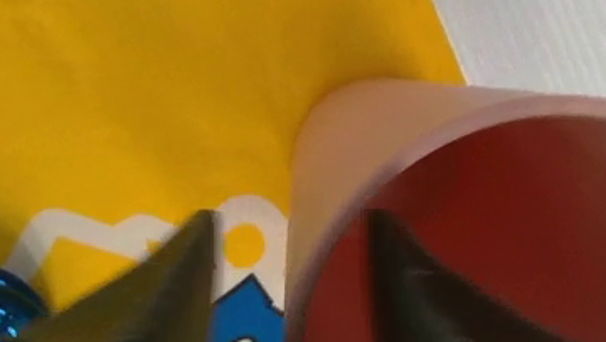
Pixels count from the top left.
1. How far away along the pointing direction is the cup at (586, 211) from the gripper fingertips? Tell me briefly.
Approx. 0.6 cm.
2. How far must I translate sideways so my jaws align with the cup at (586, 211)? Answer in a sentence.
I'd say 7.0 cm to the right.
